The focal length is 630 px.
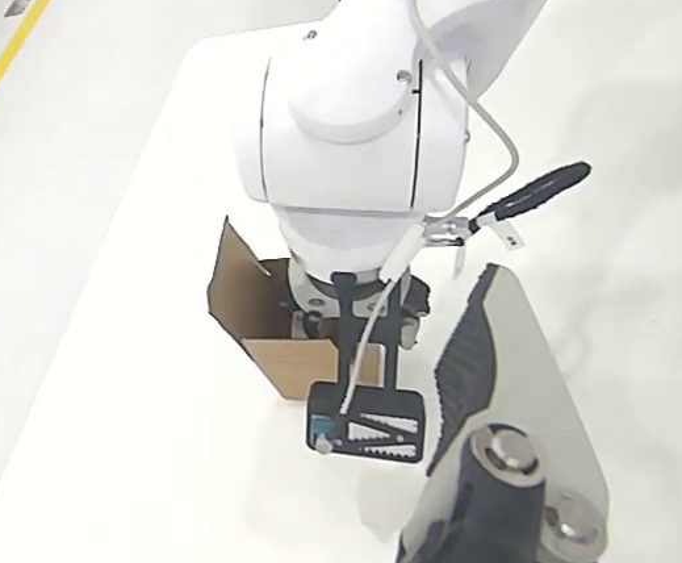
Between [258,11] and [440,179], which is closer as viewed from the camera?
[440,179]

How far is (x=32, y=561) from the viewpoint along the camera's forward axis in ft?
1.768

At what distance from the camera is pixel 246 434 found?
0.571 metres

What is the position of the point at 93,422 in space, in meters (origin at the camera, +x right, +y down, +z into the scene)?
(-0.240, 0.144, 0.600)

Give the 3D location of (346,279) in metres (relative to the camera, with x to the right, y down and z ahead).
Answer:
(0.002, -0.001, 0.370)

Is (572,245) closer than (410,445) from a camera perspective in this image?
No

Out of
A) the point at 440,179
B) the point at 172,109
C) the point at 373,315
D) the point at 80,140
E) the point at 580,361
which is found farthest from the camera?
the point at 80,140

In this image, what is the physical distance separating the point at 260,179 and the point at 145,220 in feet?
1.517

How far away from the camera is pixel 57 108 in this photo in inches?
77.63

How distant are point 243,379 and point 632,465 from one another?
11.83 inches

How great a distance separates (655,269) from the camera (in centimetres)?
57.2

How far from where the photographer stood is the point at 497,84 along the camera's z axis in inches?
27.68

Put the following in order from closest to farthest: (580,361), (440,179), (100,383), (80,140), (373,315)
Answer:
(440,179)
(373,315)
(580,361)
(100,383)
(80,140)

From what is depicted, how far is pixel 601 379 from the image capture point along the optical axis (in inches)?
21.19

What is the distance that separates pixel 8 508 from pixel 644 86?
72.9 cm

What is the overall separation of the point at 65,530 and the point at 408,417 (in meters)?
0.360

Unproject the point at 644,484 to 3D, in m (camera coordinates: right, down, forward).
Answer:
(0.199, 0.136, 0.497)

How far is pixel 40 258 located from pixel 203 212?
115.5cm

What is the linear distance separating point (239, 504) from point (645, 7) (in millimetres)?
629

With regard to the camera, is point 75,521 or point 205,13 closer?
point 75,521

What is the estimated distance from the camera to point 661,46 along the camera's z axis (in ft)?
2.238

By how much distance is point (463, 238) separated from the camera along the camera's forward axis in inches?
15.89

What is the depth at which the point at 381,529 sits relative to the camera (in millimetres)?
513
